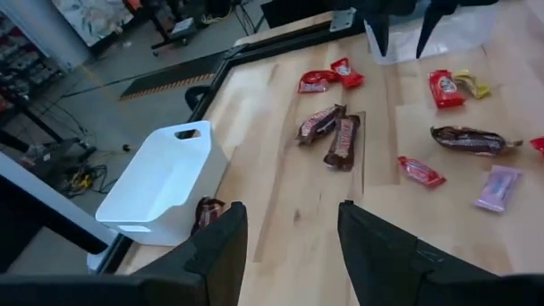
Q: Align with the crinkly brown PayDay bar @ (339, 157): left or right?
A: right
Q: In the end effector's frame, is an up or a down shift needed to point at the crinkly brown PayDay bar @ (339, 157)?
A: down
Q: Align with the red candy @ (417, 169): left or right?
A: right
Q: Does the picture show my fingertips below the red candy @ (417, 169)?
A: yes
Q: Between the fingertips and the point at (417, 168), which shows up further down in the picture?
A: the fingertips
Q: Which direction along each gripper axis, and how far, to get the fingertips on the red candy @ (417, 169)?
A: right 17.1 cm, down 7.0 cm and forward 23.0 cm
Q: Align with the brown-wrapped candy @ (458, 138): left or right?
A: right
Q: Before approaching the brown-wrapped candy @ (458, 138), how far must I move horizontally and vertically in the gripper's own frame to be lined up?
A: right 21.6 cm and down 3.3 cm
